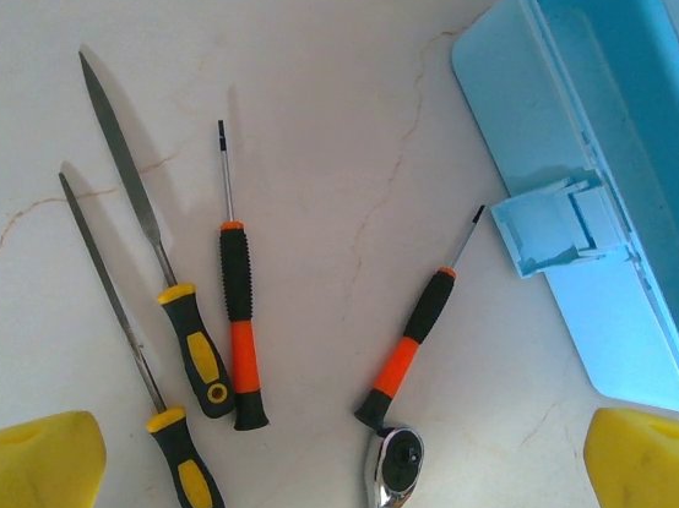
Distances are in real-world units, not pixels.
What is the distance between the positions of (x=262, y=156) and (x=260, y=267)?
0.057m

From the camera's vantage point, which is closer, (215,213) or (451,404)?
(215,213)

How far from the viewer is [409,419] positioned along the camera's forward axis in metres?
0.258

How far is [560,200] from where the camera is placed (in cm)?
25.7

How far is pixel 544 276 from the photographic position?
30.7cm

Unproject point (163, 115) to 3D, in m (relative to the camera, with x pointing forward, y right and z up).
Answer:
(0.227, -0.083, 0.065)

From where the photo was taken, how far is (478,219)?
0.293m

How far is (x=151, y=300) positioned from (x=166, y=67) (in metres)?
0.111

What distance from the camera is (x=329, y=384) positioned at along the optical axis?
0.243 m

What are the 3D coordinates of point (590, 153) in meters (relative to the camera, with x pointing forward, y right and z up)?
(0.237, 0.123, 0.049)

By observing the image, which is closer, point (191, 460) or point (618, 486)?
point (618, 486)

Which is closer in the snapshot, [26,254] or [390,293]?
[26,254]

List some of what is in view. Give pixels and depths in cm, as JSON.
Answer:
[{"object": "light-blue case", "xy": [517, 112], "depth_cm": 26.5}, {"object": "ratchet", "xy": [389, 470], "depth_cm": 23.2}, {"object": "screwdriver handles", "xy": [242, 331], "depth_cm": 21.9}, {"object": "tabletop", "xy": [346, 74], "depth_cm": 26.9}]

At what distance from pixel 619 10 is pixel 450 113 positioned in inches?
5.98

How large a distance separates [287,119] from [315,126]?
1.6 cm

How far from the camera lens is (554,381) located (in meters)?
0.301

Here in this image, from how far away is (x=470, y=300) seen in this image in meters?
0.283

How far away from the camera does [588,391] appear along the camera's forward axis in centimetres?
31.2
